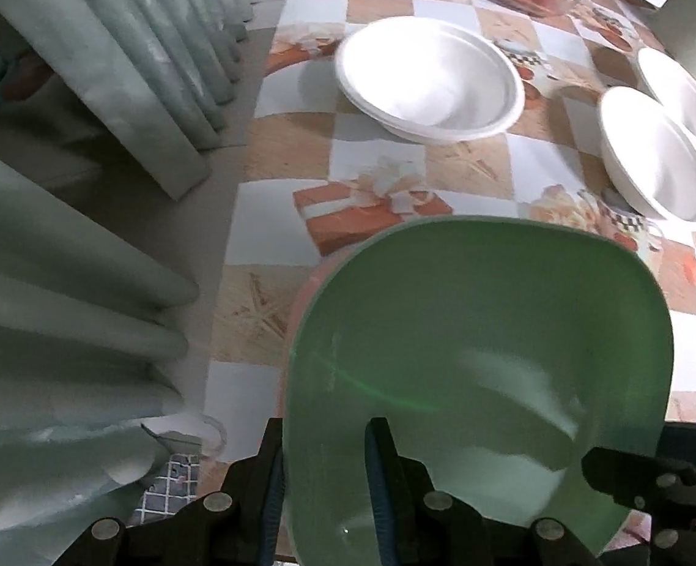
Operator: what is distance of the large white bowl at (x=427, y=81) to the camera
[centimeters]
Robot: 27.1 centimeters.
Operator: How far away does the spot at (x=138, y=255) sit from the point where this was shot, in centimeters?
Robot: 58.8 centimeters.
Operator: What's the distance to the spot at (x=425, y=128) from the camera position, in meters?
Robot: 0.207 meters.
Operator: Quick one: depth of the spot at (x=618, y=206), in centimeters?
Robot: 24.0 centimeters.
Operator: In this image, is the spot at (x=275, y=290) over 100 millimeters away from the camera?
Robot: Yep.
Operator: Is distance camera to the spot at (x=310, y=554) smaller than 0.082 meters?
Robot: Nope.
